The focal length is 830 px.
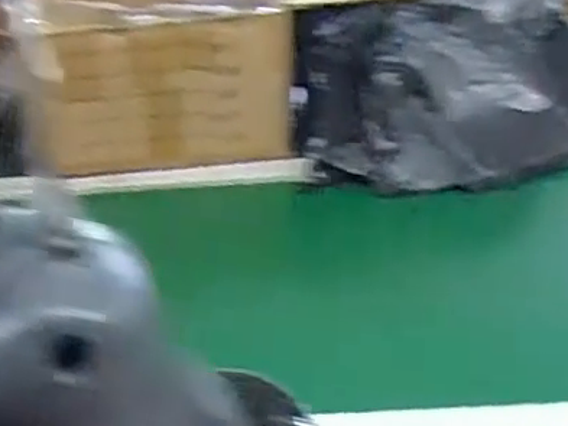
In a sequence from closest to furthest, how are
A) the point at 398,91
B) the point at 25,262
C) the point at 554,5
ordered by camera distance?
the point at 25,262, the point at 398,91, the point at 554,5

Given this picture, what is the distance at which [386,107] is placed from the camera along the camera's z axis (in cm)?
88.3

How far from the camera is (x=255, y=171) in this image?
0.890 metres

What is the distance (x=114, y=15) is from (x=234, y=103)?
15.7cm

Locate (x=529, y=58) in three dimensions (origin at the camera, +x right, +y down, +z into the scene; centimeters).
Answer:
(27.7, -17.4, 97.4)

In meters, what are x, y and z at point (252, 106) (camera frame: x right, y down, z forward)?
(-0.035, -0.117, 0.917)

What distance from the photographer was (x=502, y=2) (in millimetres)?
1000

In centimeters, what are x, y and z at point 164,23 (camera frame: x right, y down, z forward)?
(-12.7, -20.0, 88.2)

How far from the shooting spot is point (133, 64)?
0.886 meters

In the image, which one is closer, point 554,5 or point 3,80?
point 3,80

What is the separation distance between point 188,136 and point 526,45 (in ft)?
1.320

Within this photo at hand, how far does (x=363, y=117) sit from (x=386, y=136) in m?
0.032

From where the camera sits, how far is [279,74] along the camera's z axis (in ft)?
2.998

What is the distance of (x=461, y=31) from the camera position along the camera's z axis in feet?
3.173

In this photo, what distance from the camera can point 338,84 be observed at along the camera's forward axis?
907mm

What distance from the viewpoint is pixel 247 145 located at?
0.933 meters

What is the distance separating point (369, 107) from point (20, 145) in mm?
383

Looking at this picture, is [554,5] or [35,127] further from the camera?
[554,5]

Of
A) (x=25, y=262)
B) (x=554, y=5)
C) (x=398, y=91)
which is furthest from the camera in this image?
(x=554, y=5)

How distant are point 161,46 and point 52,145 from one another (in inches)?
6.22

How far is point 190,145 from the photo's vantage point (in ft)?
3.014

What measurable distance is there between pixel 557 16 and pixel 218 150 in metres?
0.438

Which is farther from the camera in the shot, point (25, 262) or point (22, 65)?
point (22, 65)
